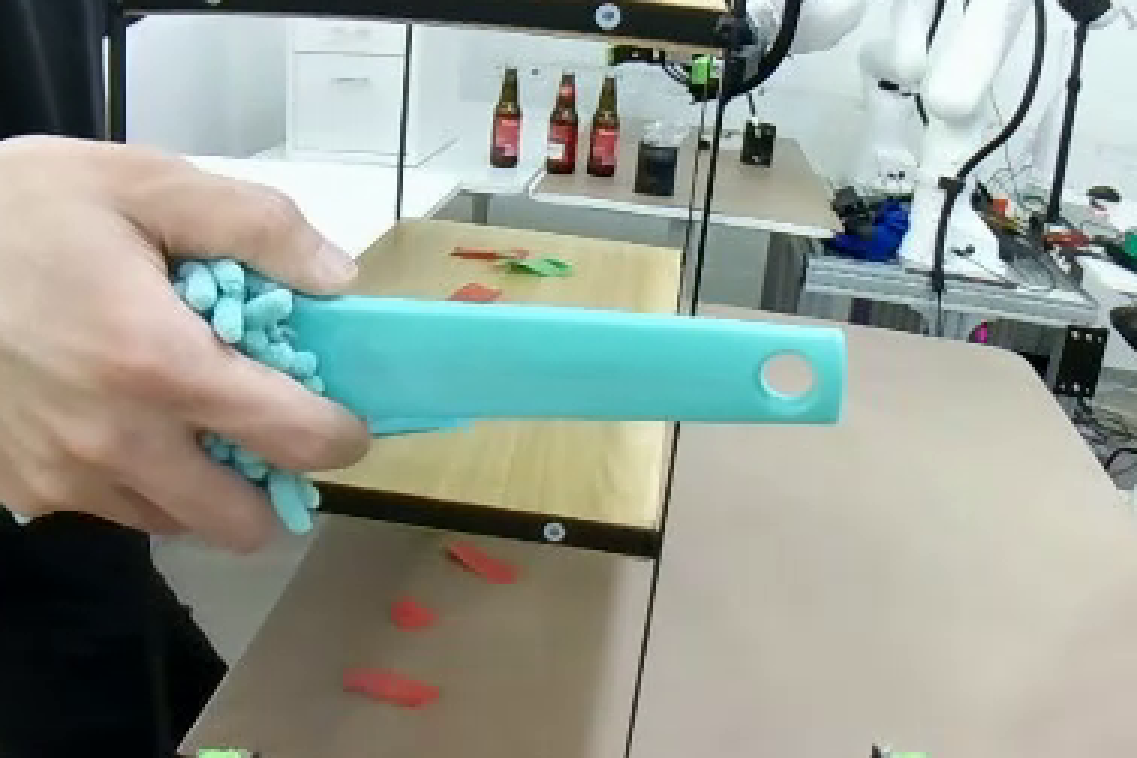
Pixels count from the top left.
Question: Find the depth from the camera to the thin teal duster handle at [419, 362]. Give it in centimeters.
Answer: 25.7 centimeters

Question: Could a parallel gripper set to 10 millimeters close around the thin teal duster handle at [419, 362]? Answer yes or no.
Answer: no

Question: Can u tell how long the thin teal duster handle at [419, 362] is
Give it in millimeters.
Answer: 128 millimeters

